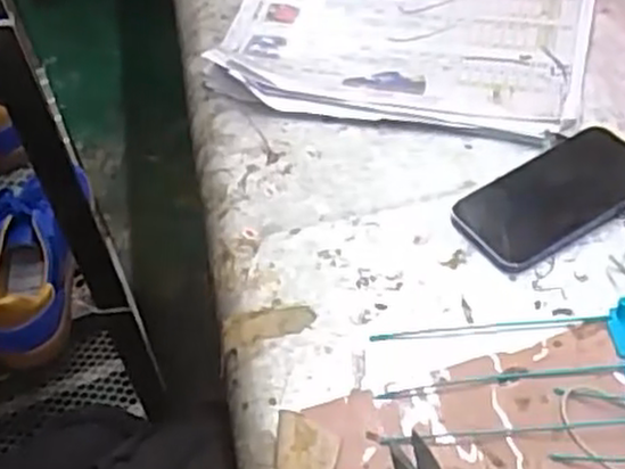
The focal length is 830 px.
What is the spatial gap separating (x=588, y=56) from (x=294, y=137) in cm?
26.2

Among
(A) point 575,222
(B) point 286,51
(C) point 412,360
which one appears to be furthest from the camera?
(B) point 286,51

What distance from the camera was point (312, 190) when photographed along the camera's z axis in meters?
0.631

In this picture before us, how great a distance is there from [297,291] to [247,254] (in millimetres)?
50

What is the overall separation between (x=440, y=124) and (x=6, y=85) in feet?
1.123

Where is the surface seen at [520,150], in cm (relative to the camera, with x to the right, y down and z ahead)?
(16.0, -6.5, 64.0)

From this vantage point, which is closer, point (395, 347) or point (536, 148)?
point (395, 347)

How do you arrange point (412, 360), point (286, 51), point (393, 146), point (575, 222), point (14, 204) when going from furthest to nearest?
point (14, 204)
point (286, 51)
point (393, 146)
point (575, 222)
point (412, 360)

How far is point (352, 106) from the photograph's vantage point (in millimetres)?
690

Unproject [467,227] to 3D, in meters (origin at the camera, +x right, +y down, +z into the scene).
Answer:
(0.110, -0.006, 0.594)

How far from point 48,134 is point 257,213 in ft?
0.617

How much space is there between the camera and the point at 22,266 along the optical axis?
2.900 feet

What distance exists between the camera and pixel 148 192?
1.663 meters

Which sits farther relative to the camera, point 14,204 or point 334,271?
point 14,204

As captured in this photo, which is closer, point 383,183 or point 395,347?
point 395,347

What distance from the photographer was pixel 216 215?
0.628 m

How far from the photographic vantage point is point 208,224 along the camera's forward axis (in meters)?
0.628

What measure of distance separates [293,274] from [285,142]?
5.38 inches

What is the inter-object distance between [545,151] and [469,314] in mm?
160

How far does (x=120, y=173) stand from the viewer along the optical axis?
1.672m

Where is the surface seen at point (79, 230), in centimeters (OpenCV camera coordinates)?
(-21.0, -0.4, 73.4)

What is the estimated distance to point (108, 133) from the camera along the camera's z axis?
190.1 cm

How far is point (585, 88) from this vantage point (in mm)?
681
